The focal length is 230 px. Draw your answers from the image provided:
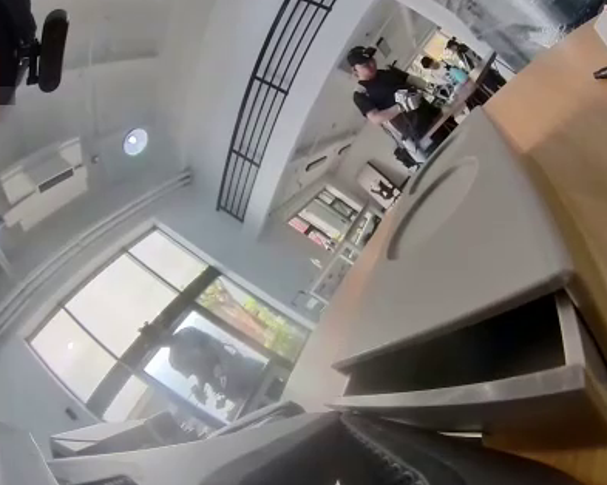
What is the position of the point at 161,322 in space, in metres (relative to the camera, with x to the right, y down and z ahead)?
(-3.090, 1.560, 4.524)

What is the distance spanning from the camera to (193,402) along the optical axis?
12.159 ft

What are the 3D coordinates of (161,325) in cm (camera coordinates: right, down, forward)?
(-307.7, 161.6, 448.5)

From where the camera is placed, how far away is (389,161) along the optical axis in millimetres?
8601

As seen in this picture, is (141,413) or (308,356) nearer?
(308,356)

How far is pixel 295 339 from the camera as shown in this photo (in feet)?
18.080

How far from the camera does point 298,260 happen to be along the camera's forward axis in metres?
6.759

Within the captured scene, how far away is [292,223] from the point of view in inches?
315.20

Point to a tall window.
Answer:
(142, 340)

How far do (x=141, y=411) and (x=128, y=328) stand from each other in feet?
5.590

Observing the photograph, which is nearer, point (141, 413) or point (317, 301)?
point (141, 413)

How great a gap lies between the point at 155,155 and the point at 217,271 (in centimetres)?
405.9

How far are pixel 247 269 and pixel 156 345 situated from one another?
272.3 cm

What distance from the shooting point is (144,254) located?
5.485 metres

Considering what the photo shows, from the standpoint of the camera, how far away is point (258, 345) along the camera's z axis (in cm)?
506.8

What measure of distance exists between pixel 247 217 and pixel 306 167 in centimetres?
214.9

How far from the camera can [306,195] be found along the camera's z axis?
8866 millimetres
